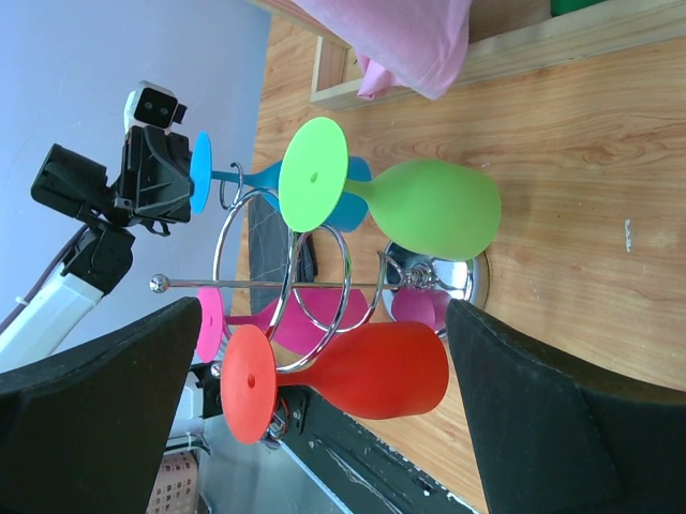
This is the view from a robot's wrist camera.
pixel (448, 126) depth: 49 cm.
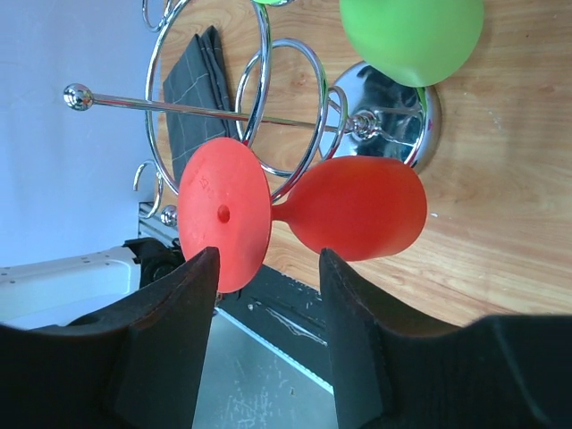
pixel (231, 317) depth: 61 cm.
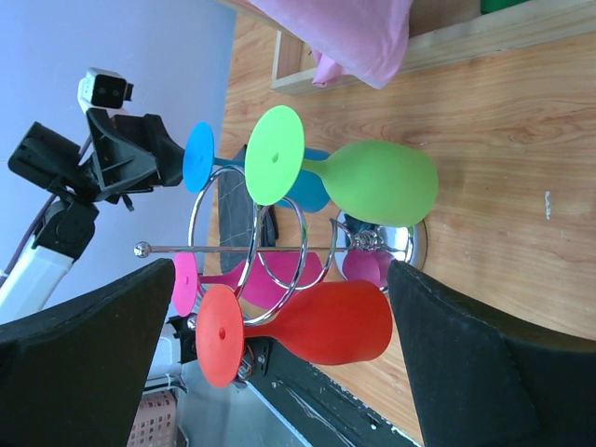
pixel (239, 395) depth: 75 cm.
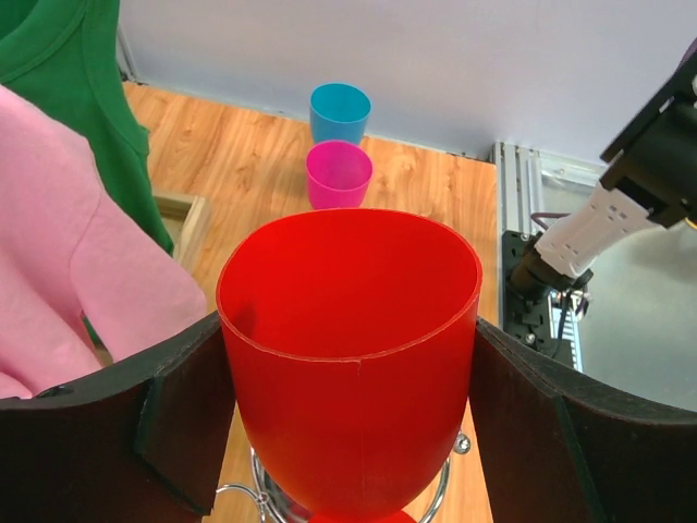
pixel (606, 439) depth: 6 cm.
